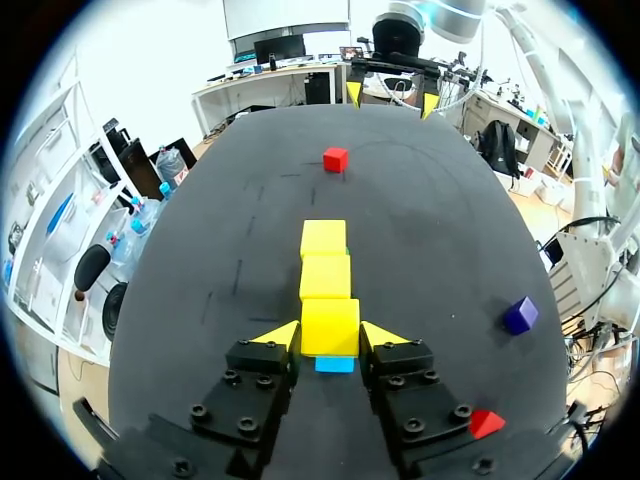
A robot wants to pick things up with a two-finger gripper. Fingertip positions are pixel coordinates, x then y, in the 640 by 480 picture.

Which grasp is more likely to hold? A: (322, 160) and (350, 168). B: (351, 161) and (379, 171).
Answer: A

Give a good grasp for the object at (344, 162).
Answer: [[318, 171], [350, 157]]

